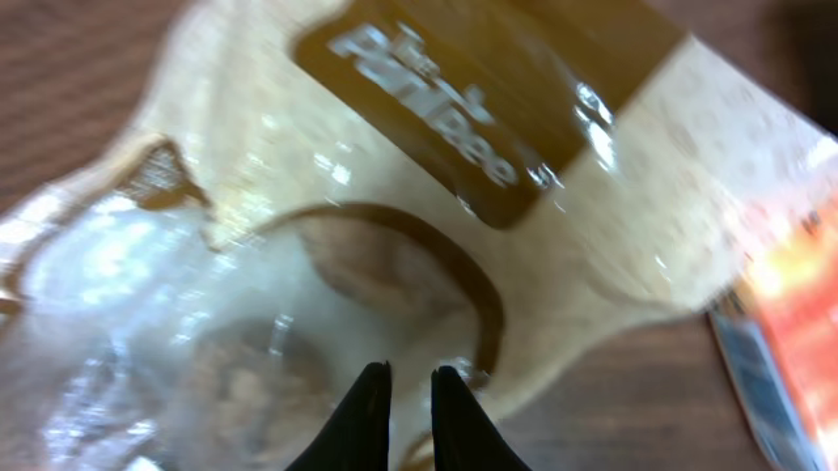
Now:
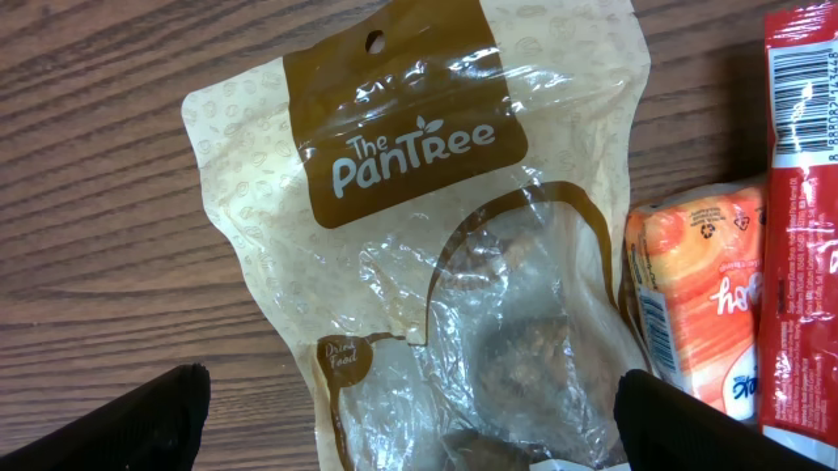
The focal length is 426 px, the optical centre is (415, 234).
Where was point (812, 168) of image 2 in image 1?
out of view
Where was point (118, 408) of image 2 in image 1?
on the gripper
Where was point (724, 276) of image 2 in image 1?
out of view
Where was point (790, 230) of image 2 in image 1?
out of view
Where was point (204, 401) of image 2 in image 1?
on the gripper
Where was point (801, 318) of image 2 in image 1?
out of view
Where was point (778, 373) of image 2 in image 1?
out of view
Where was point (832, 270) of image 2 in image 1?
out of view
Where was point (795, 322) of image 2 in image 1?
out of view
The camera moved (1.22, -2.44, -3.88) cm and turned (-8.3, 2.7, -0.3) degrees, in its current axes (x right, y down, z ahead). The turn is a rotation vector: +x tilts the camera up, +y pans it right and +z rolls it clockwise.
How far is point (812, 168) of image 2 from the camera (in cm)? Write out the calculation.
In image 1: out of view, so can't triangulate
Depth ~ 11.4 cm
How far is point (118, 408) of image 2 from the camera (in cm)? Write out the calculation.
In image 1: it moves with the camera, so can't triangulate
Depth ~ 7.0 cm
